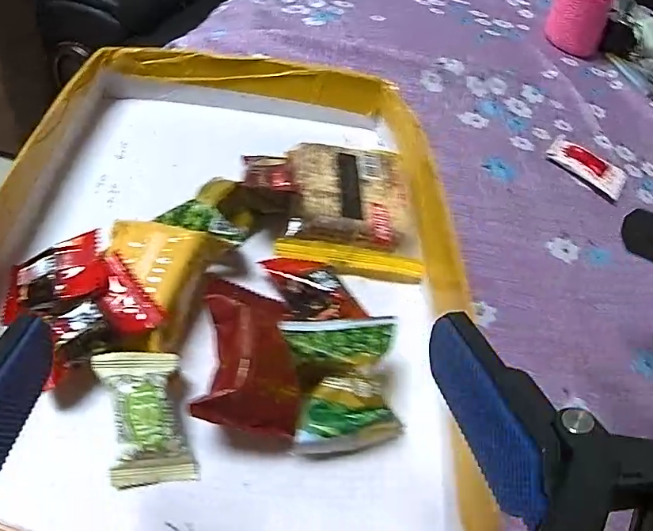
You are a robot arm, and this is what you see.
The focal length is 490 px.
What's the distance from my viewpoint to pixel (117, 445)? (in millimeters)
Around 174 millimeters
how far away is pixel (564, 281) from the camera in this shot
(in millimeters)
Around 290 millimeters
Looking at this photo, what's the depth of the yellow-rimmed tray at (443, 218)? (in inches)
Around 9.9 inches
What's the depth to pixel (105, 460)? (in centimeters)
Around 17.1 centimeters
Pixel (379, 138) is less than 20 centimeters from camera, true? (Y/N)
N
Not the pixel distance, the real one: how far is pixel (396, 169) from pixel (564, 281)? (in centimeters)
Around 13.3 centimeters
